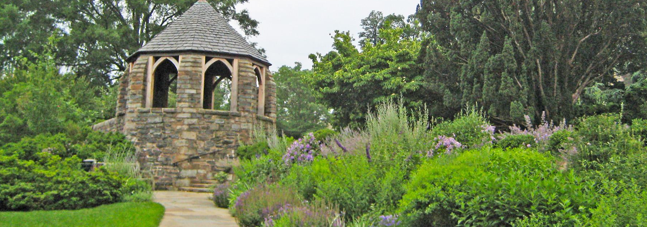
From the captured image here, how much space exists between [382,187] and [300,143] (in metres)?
3.67

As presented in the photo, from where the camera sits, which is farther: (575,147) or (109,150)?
(109,150)

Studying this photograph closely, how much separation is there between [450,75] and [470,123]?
9034mm

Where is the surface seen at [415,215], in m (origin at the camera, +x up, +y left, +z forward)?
(-0.94, -0.85, 4.53)

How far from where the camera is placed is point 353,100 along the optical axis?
66.1 ft

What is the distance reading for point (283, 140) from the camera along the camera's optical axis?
34.5ft

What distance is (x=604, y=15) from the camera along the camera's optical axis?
49.5 feet

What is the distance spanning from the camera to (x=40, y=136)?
10.8m

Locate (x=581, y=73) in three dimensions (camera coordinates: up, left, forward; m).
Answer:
(1.32, -8.49, 15.99)

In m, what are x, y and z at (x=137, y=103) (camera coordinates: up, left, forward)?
(0.27, 5.28, 14.12)

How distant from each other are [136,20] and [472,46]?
55.2 feet

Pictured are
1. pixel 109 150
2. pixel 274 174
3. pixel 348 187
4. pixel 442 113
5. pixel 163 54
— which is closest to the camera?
pixel 348 187

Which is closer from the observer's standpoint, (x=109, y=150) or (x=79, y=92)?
(x=109, y=150)

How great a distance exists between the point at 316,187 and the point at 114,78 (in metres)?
22.1

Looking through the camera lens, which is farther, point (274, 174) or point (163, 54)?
point (163, 54)

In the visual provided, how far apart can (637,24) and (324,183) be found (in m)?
13.6

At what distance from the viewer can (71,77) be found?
19.8 meters

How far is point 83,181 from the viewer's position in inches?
297

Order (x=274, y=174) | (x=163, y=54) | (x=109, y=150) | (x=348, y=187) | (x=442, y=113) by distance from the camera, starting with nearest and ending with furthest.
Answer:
(x=348, y=187), (x=274, y=174), (x=109, y=150), (x=163, y=54), (x=442, y=113)

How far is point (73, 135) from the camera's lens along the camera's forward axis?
12.8 metres

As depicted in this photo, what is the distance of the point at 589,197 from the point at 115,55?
23.6m

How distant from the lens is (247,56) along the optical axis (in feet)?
48.0

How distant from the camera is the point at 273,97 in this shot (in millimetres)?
16245
